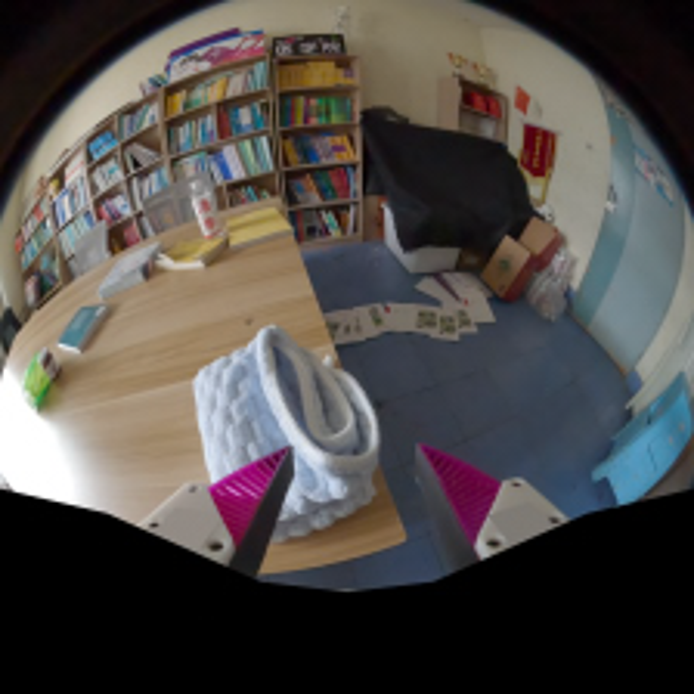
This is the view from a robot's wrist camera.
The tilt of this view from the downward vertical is 43 degrees.
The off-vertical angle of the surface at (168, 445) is 90 degrees.
